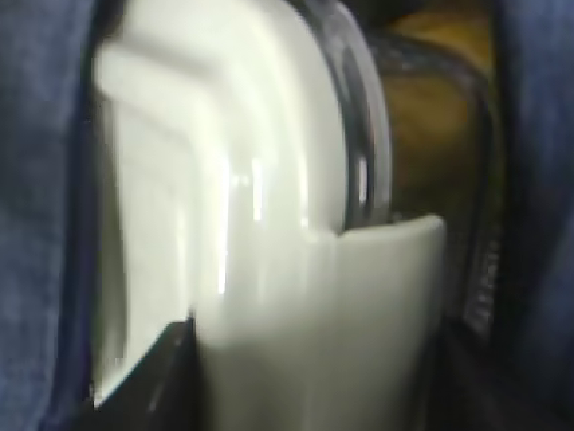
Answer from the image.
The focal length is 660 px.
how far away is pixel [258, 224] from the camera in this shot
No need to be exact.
9 cm
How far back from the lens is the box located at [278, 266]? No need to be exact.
9 cm
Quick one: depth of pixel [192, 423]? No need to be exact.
10 cm
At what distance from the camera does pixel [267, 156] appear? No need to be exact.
9 cm
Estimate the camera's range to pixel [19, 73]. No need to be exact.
11 cm
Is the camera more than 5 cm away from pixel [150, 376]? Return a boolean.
True
